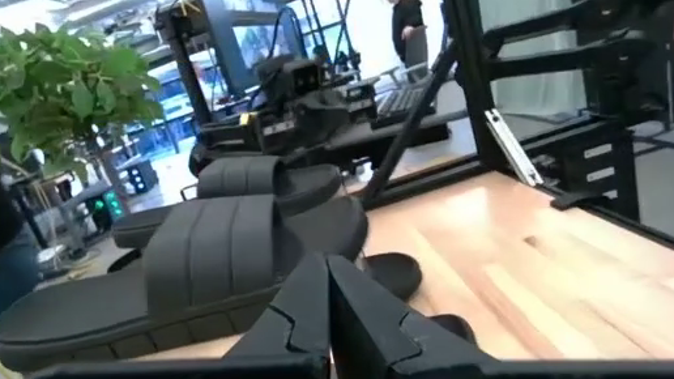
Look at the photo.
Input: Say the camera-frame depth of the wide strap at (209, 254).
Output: Depth: 233 millimeters.
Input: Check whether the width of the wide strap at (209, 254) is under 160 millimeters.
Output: Yes
